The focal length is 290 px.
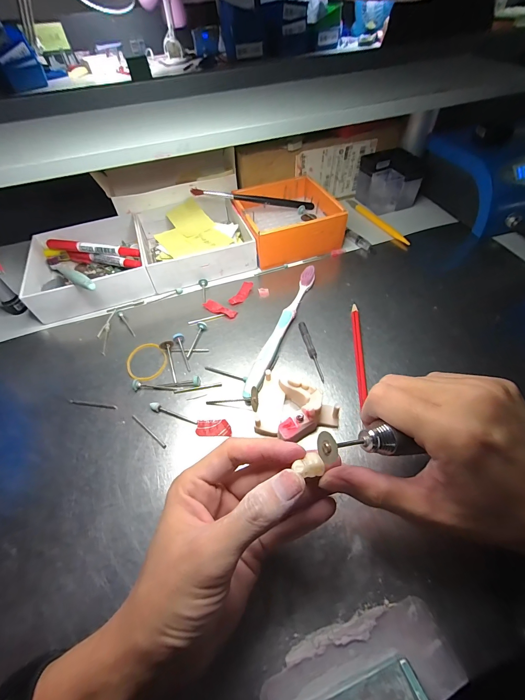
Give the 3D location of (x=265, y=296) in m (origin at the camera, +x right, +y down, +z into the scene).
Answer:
(0.003, -0.063, 0.344)

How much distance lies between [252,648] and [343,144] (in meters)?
0.54

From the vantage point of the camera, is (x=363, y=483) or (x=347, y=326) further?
(x=347, y=326)

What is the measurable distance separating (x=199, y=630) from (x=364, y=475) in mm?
100

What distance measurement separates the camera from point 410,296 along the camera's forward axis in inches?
13.11

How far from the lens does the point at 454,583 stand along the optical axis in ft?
0.59

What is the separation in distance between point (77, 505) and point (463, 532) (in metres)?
0.25

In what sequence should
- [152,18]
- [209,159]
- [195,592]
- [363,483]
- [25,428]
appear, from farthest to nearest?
[152,18]
[209,159]
[25,428]
[363,483]
[195,592]

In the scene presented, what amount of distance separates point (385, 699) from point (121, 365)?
29.5cm

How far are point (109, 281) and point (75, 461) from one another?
18.9 cm

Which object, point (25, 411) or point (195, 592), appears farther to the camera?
point (25, 411)

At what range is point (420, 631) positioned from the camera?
0.550 ft

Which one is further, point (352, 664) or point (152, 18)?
point (152, 18)

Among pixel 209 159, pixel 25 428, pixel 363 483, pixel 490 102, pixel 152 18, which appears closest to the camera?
pixel 363 483

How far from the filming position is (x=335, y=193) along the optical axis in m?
0.47

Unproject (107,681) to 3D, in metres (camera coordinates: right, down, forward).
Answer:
(-0.066, 0.140, 0.125)

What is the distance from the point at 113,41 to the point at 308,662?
2.27 m

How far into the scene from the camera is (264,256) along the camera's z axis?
368 mm

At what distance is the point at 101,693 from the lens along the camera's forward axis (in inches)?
4.85

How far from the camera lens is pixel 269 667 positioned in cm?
16.4

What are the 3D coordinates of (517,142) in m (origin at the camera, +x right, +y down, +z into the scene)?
(0.332, -0.270, 0.383)

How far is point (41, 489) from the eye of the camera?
0.734 ft

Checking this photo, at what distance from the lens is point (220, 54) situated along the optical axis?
1.36 m
